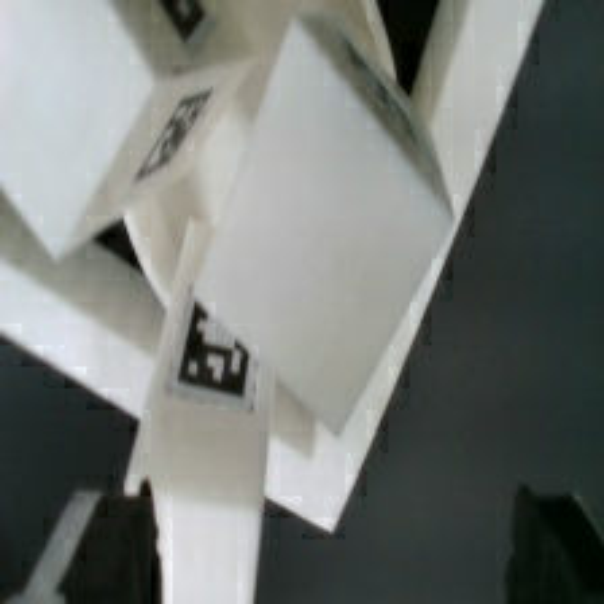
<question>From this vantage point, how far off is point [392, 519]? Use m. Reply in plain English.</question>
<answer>Point [392, 519] sits 0.237m from the camera.</answer>
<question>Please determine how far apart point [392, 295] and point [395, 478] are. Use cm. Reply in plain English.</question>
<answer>The vector from point [392, 295] to point [395, 478] has a length of 16.1cm.</answer>
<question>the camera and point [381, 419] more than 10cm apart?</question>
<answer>yep</answer>
